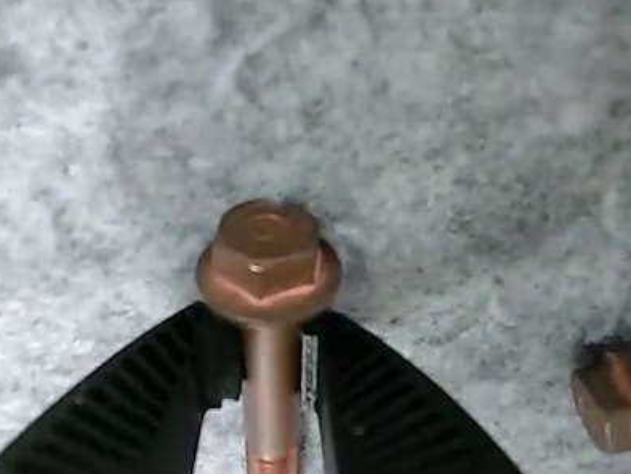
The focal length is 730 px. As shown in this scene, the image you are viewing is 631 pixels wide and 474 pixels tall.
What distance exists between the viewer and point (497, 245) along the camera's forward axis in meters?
0.125

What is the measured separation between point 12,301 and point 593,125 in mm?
100

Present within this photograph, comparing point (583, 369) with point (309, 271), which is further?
point (583, 369)

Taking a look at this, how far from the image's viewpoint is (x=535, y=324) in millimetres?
136

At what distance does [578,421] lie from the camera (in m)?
0.152

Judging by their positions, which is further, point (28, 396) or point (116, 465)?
point (28, 396)

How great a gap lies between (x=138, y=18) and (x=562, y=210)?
74 millimetres

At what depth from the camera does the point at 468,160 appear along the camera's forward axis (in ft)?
0.379

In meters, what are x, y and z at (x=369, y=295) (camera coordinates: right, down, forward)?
(0.009, 0.010, 0.129)

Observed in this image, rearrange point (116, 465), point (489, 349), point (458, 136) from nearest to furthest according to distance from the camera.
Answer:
1. point (116, 465)
2. point (458, 136)
3. point (489, 349)

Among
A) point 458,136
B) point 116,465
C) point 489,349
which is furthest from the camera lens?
point 489,349

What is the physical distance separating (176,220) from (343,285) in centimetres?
3.2

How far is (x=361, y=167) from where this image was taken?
115 millimetres

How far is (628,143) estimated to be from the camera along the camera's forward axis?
0.116 metres

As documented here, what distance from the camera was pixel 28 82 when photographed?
0.106 m

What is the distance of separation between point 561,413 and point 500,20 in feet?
0.274

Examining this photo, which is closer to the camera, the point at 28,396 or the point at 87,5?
the point at 87,5

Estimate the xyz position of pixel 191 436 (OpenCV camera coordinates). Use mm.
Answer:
(-19, 30, 110)

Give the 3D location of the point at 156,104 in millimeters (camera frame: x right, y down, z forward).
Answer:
(-24, -20, 108)

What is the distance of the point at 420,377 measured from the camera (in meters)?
0.110

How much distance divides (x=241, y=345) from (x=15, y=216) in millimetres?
43

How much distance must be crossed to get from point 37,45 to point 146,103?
0.018 meters

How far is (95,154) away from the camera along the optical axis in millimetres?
112
